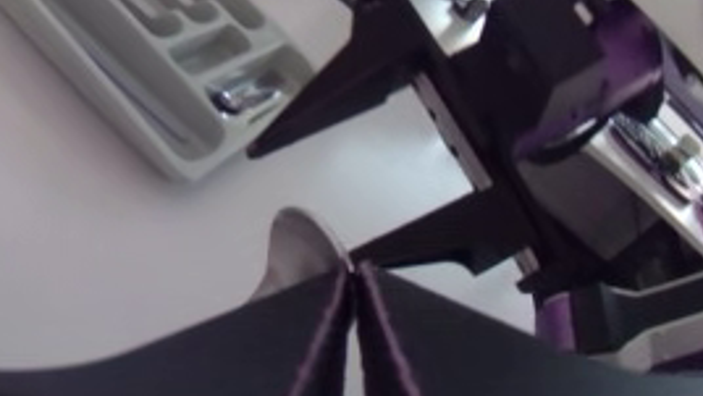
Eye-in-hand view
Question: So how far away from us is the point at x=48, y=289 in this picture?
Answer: 36.4 centimeters

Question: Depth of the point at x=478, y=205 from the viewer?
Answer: 24.7 centimeters

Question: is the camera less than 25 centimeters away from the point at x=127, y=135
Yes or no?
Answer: no

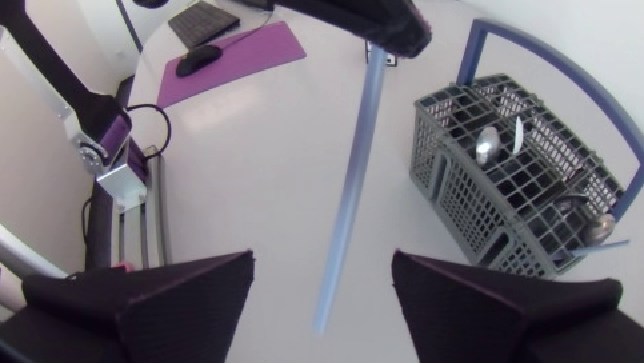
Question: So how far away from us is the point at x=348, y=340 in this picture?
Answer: 27.4 centimeters

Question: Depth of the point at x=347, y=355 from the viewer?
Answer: 26.5 centimeters

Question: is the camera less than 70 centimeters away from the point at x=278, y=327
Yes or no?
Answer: yes

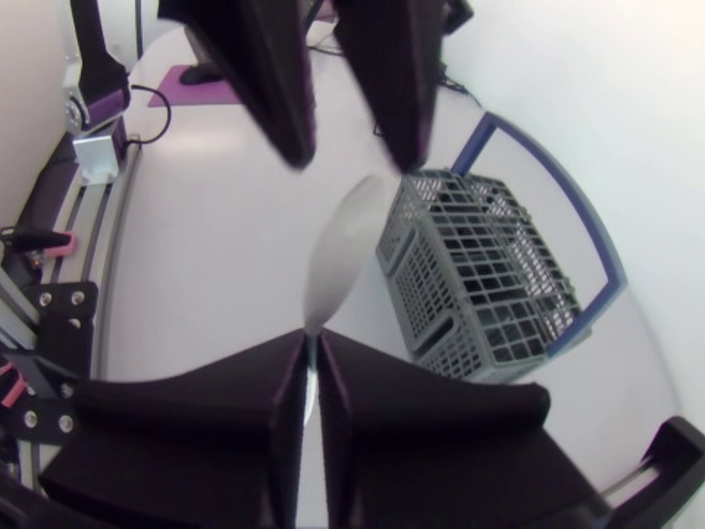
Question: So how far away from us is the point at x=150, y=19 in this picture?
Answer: 169.3 centimeters

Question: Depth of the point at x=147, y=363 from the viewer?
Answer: 26.3 centimeters

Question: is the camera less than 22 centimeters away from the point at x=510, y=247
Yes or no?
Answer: no

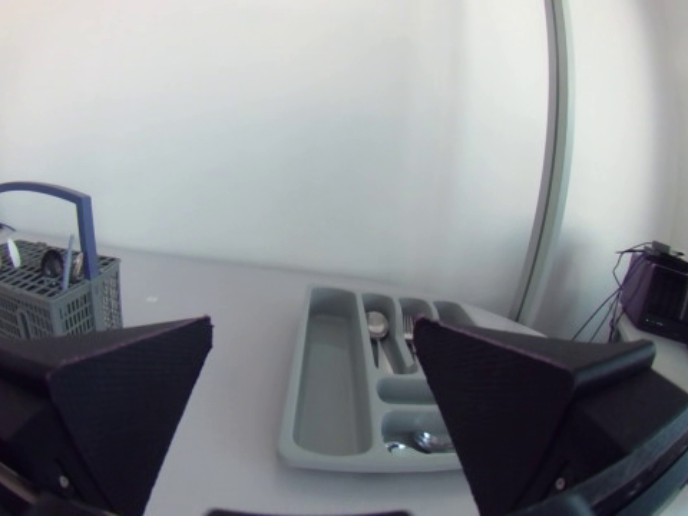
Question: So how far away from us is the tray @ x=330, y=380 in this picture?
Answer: 39.6 centimeters

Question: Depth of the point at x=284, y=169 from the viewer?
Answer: 75.3 centimeters

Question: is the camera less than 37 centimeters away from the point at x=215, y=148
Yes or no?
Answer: no

